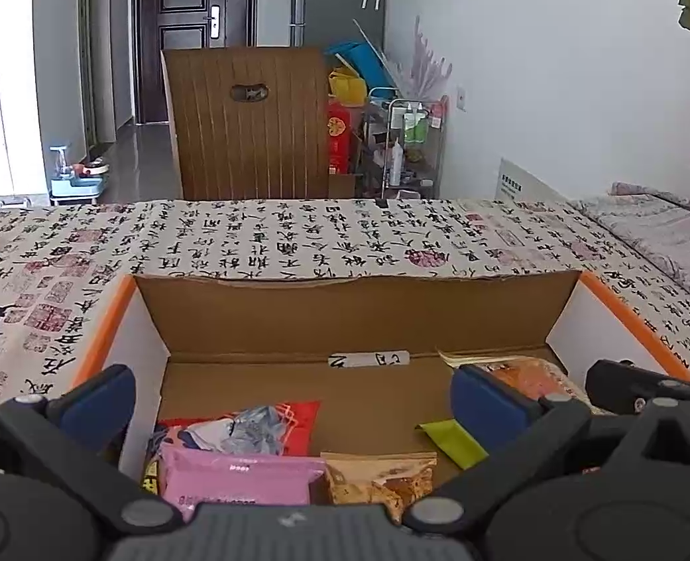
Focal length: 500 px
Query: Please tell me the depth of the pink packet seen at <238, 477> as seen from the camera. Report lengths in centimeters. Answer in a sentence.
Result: Seen from the camera, the pink packet seen at <238, 477> lies at a depth of 19.3cm.
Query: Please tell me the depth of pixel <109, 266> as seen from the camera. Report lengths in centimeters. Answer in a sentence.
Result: Seen from the camera, pixel <109, 266> lies at a depth of 43.9cm.
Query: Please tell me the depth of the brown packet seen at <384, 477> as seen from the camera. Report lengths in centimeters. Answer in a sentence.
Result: Seen from the camera, the brown packet seen at <384, 477> lies at a depth of 24.2cm.
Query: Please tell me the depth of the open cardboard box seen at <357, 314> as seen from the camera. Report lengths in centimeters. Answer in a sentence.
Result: Seen from the camera, the open cardboard box seen at <357, 314> lies at a depth of 33.0cm.
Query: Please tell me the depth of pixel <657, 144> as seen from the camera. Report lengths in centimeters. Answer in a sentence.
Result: Seen from the camera, pixel <657, 144> lies at a depth of 86.9cm.
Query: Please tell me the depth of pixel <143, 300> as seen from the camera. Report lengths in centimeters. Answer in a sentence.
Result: Seen from the camera, pixel <143, 300> lies at a depth of 29.8cm.
